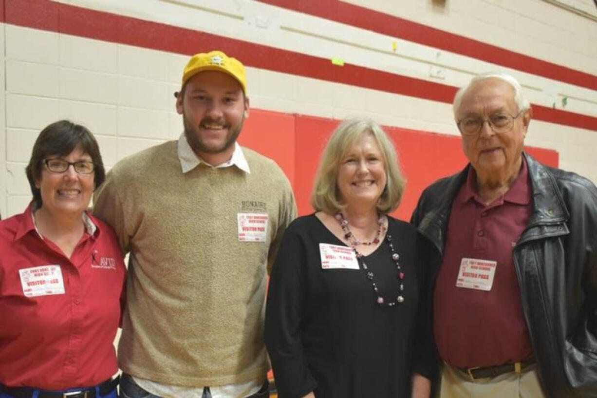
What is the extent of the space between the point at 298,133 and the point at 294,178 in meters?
0.30

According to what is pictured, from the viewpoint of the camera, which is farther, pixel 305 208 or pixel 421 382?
pixel 305 208

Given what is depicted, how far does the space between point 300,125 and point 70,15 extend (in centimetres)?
152

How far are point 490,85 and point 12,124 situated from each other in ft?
7.40

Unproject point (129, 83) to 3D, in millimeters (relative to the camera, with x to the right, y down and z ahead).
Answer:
(-960, -660, 3010)

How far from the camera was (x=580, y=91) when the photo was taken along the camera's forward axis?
584cm

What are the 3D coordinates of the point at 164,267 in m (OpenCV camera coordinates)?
(-0.46, 0.23, 1.80)

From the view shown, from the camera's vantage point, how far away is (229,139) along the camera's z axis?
1.88 metres

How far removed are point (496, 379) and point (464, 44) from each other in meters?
3.73

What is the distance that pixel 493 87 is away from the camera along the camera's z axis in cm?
182

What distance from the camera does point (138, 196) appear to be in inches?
72.7

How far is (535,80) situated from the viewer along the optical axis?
537 centimetres

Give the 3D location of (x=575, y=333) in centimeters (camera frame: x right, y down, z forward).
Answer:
(92, 45, 176)

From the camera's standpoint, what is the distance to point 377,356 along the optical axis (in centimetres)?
171

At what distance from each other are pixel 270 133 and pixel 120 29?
106 cm

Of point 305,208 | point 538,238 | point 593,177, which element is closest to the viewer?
point 538,238

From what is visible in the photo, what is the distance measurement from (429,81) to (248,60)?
1830mm

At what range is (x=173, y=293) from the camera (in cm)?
179

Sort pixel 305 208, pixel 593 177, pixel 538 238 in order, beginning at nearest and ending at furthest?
pixel 538 238, pixel 305 208, pixel 593 177

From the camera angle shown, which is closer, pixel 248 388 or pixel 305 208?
pixel 248 388

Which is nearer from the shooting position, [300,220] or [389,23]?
[300,220]

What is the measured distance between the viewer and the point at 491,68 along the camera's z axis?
500cm

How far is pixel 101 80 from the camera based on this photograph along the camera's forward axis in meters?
2.91
